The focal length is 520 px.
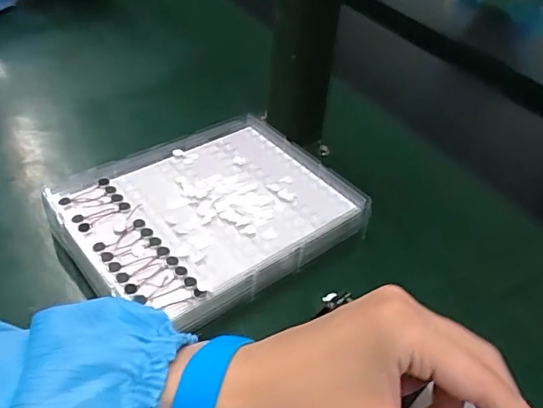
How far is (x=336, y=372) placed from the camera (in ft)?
0.709

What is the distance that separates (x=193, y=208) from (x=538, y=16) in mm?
1276

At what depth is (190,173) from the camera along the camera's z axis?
18.02 inches

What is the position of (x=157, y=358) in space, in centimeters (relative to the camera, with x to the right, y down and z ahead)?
(-5.2, 7.0, 23.8)

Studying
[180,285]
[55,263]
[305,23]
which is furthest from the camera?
[305,23]

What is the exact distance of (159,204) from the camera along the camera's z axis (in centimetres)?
42.2

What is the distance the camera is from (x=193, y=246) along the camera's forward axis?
393mm

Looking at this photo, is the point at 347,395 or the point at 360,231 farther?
the point at 360,231

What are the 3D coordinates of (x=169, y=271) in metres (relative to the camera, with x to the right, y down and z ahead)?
(-0.072, 0.048, 0.370)

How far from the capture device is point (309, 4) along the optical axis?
44.9cm

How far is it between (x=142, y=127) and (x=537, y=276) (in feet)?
1.432

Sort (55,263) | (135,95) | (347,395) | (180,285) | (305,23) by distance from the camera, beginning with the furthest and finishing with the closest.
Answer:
1. (135,95)
2. (305,23)
3. (55,263)
4. (180,285)
5. (347,395)

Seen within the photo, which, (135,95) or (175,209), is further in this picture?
(135,95)

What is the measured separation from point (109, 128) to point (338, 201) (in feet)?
0.971

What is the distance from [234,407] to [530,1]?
55.65 inches

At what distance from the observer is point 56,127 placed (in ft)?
1.814

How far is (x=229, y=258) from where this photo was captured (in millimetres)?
385

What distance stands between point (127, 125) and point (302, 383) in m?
0.451

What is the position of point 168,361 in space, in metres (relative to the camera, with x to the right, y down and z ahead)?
(-0.047, 0.072, 0.239)

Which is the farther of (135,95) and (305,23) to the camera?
(135,95)

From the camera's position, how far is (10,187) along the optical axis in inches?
18.95

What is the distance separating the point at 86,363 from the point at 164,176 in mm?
240

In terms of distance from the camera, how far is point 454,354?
210 millimetres
